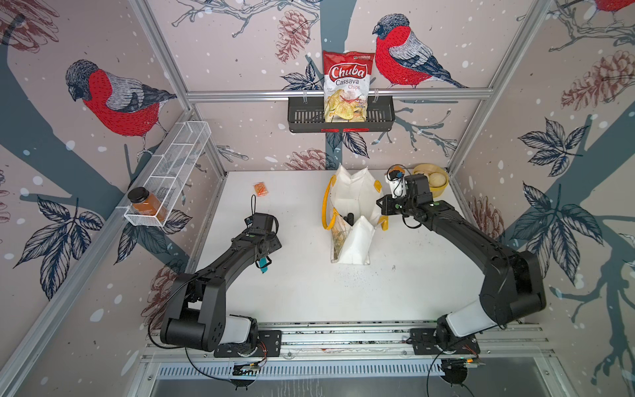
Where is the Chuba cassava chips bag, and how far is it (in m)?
(346, 77), 0.866 m
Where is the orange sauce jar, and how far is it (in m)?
(142, 201), 0.609 m
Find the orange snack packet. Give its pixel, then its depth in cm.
(261, 189), 113.4 cm
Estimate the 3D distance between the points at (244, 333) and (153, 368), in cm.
35.0
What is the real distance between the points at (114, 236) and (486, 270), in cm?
84.5
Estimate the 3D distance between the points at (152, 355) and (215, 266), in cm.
50.6
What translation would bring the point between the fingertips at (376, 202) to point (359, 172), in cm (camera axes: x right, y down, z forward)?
-5.8, -11.3, 2.8
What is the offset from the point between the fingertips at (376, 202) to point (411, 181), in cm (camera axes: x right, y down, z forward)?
6.1, -7.1, -19.3
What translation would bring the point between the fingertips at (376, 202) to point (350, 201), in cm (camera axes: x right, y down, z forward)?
-7.3, 0.3, 21.0
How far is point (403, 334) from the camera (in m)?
0.782
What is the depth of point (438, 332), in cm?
67.5
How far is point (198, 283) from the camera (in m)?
0.465
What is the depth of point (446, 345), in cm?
66.6
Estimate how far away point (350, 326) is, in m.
0.794
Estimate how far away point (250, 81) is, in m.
0.930
